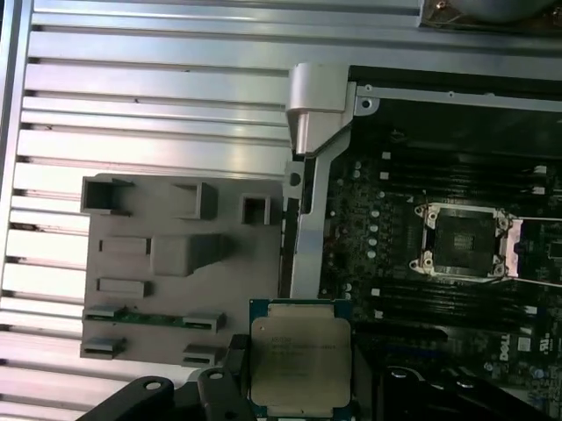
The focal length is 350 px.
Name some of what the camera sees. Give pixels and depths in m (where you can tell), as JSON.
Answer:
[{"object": "open cpu socket", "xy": [463, 241], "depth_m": 0.350}, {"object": "grey plastic holder", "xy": [167, 281]}]

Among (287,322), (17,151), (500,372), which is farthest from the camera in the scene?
(17,151)

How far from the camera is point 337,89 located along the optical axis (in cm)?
21.4

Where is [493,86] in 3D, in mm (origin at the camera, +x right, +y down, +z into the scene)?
(130, -79, 209)

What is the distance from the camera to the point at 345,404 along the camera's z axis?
0.148m

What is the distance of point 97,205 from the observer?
37.0cm

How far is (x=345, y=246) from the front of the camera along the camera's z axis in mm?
360

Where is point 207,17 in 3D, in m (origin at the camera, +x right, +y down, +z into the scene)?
(-0.083, -0.228, 0.398)

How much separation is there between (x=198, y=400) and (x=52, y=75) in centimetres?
45.2

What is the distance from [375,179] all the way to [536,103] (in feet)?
0.540

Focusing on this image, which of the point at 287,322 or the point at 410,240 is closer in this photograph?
the point at 287,322

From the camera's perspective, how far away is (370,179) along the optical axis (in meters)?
0.361

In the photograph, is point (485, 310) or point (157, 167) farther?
point (157, 167)

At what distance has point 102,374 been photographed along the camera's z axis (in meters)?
0.393

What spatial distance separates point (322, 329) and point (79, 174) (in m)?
0.369

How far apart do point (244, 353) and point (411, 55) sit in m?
0.372

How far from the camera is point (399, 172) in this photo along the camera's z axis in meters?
0.357

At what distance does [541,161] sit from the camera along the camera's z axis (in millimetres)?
348
